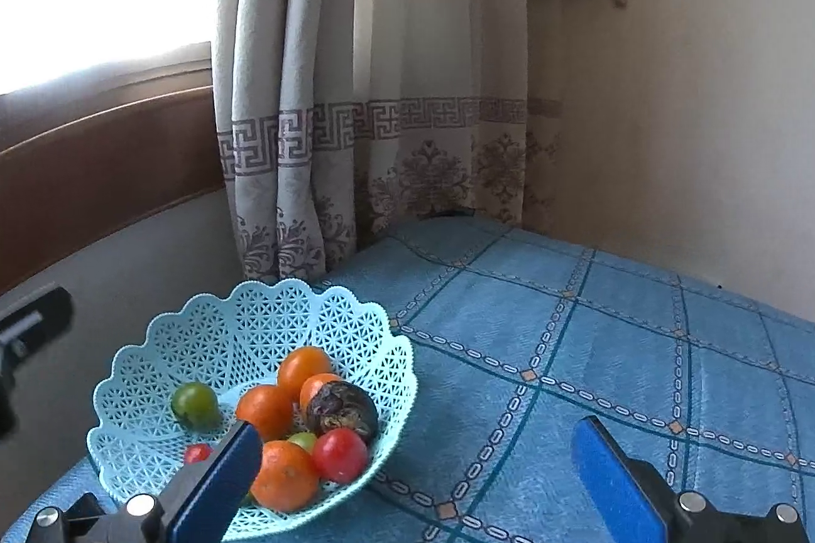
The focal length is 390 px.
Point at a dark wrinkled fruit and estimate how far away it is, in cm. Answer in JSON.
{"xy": [341, 403], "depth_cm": 20.7}
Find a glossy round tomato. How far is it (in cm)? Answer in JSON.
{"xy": [341, 451], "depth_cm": 18.5}
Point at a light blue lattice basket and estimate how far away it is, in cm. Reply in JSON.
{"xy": [232, 343], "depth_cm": 29.1}
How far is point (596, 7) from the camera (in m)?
0.726
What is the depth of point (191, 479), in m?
0.074
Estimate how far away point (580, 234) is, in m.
1.080
